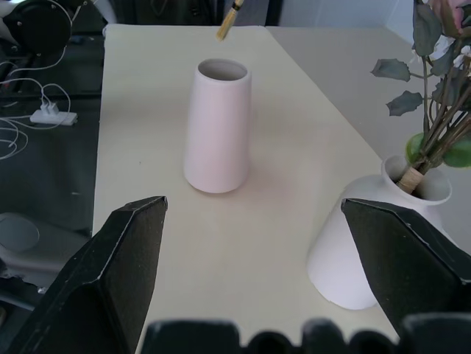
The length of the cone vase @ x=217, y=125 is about 14.4 centimeters.
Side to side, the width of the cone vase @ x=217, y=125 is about 6.3 centimeters.
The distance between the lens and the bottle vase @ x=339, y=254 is 23.7 centimeters.
